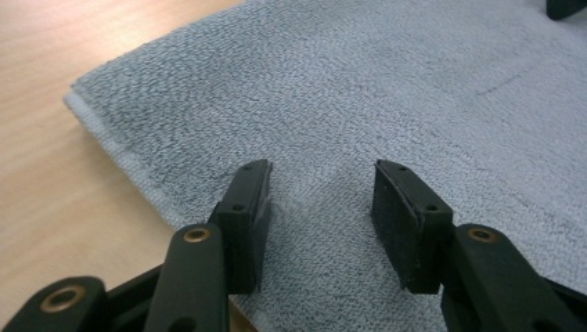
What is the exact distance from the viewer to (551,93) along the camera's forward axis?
0.181m

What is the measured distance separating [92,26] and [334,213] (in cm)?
15.6

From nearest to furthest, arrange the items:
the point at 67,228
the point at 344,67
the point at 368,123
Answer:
the point at 67,228 → the point at 368,123 → the point at 344,67

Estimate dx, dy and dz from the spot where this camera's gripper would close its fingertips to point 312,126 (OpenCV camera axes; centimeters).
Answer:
(-0.2, -2.3, 1.1)

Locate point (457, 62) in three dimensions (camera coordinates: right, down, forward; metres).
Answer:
(0.099, -0.062, 0.179)

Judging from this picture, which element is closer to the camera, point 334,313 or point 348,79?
point 334,313

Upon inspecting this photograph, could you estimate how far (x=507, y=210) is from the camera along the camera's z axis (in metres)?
0.118

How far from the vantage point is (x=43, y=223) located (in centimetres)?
10.1

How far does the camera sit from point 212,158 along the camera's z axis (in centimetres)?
10.1

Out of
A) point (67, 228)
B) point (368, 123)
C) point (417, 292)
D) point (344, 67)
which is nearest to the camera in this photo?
point (417, 292)

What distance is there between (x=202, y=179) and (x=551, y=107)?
0.201m

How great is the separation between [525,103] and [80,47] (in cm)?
24.1

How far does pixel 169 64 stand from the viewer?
115 mm

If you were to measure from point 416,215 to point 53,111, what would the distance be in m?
0.144

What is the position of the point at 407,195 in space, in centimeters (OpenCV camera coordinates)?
(3.0, 0.8, 7.8)

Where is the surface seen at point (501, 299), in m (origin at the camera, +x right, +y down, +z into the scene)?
(0.035, 0.022, 0.049)

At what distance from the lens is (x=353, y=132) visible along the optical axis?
0.419 ft

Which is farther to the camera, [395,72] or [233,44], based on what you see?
[395,72]

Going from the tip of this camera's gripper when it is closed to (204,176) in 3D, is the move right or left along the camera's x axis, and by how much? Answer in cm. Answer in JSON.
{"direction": "left", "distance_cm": 3.9}

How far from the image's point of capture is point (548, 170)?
14.3cm

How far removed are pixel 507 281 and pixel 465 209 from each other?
6.7 cm

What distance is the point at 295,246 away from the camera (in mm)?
92

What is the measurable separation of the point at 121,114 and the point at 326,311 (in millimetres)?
90

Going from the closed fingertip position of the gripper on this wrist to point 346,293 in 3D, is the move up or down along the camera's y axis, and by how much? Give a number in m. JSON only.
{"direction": "down", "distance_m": 0.031}

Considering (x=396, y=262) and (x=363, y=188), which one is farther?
(x=363, y=188)

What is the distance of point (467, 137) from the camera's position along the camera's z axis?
0.474ft

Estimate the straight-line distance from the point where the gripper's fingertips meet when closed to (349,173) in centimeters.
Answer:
1.1
